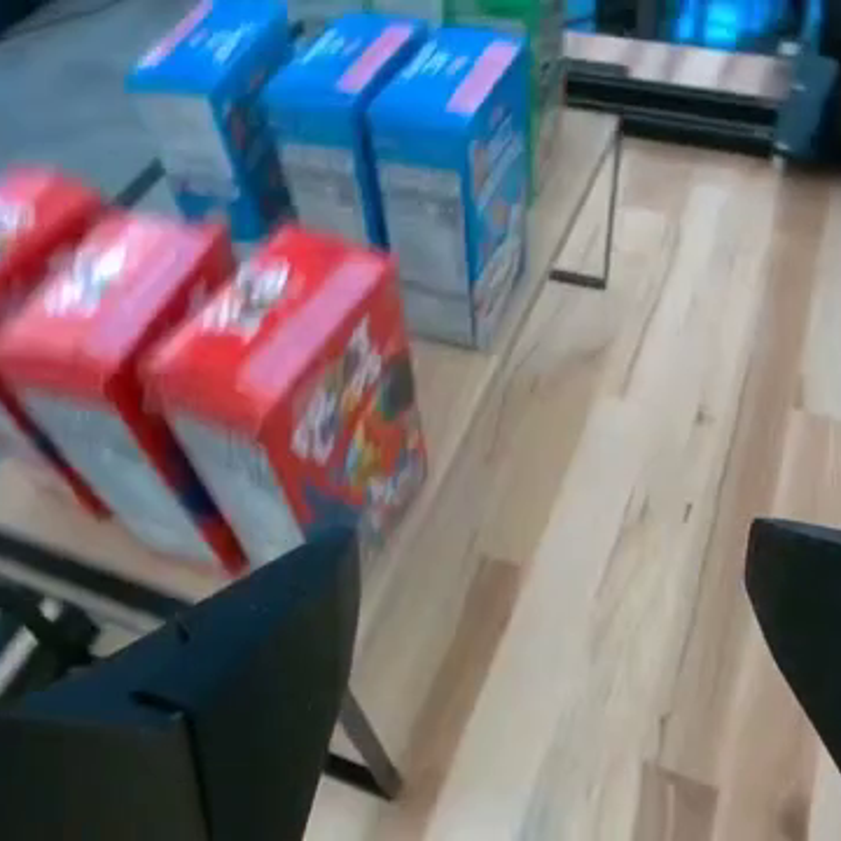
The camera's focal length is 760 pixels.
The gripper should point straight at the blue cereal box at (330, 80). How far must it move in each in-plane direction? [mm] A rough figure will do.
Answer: It needs 72 millimeters left and 83 millimeters up.
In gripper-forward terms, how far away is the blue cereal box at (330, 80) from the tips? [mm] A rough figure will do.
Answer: Around 237 millimeters to go.
